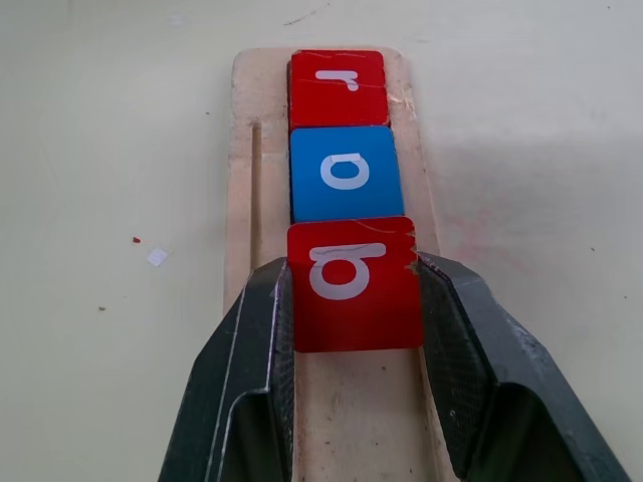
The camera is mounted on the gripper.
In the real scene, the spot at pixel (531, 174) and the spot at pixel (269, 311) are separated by 96 mm, point to point.
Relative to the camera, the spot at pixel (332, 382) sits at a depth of 97 mm.
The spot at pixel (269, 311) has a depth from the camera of 72 mm.
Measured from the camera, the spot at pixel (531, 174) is 121 mm away.
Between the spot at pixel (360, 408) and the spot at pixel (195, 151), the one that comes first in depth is the spot at pixel (360, 408).
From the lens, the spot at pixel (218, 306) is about 107 mm away.
